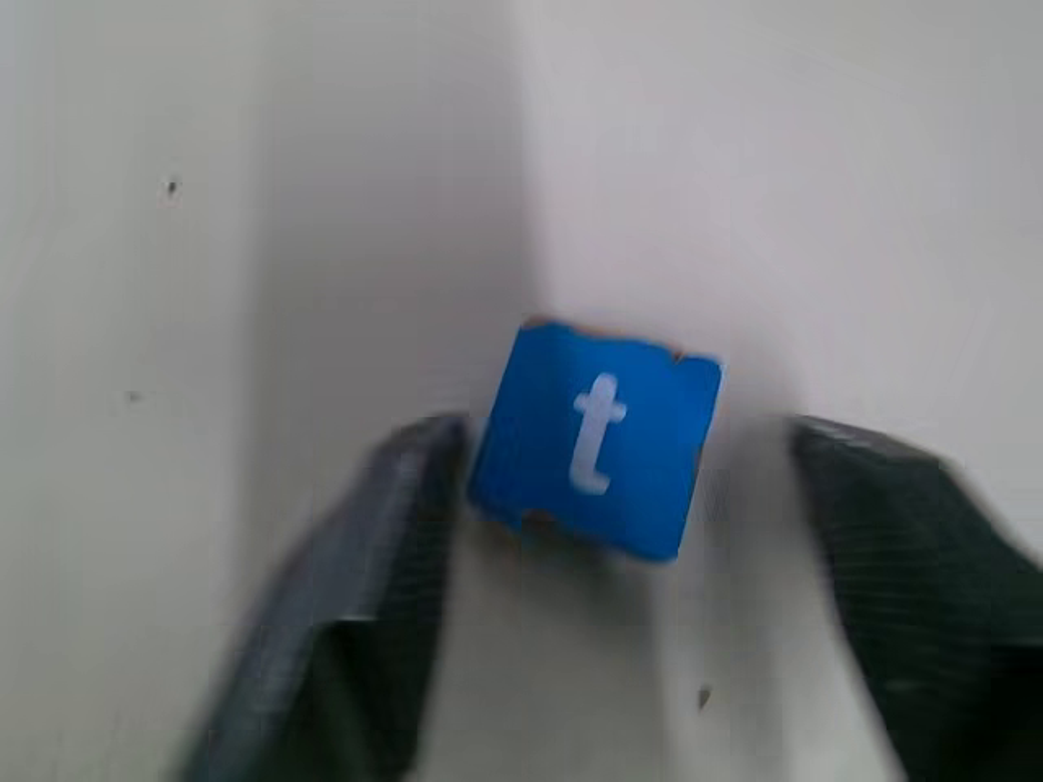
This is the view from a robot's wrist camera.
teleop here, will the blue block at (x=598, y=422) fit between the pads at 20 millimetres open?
No

